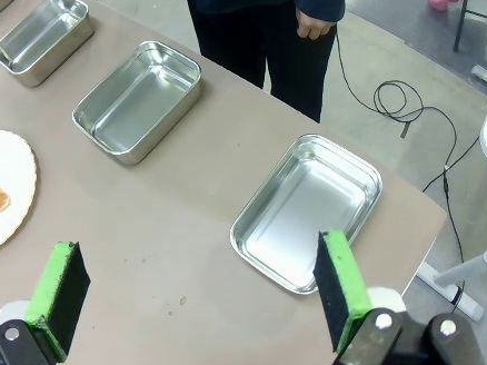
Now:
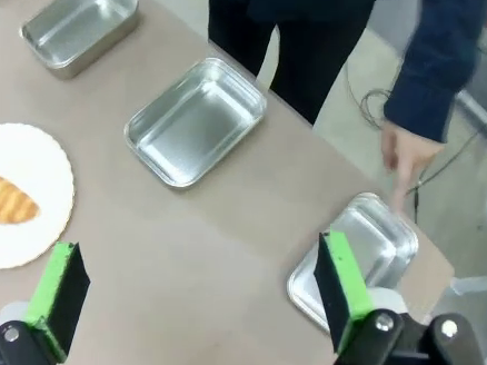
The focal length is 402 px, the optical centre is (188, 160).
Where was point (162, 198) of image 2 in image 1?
[115, 174]
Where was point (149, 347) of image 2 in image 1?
[106, 320]
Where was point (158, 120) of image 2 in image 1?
[111, 106]
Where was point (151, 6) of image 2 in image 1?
[105, 12]
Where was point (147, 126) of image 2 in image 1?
[100, 112]
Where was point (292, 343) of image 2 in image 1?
[255, 308]
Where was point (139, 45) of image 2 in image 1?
[96, 47]
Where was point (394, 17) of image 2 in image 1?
[396, 5]
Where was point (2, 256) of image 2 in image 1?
out of view
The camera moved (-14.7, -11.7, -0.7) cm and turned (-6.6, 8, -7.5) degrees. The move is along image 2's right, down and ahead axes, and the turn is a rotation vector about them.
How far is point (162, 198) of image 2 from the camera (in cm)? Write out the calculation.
Same point in image 1: (115, 174)
Lens distortion: small
Corrected for the turn = (115, 174) rotated by (6.6, -8, 7.5) degrees = (57, 113)
Disparity in x = 57 - 162 = -105 px
Pixels from centre = 57 - 188 = -131 px
Depth = (focal length × move right - pixels from centre × move ahead) / disparity = (402 × (-14.7) - (-131) × (-0.7)) / (-105) = (-5909.4 - 91.7) / (-105) = -6001.1 / (-105) = 57.2 cm
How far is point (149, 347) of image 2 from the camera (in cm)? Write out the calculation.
Same point in image 1: (106, 320)
Lens distortion: too large to triangulate
Depth by eye ≈ 49.5 cm
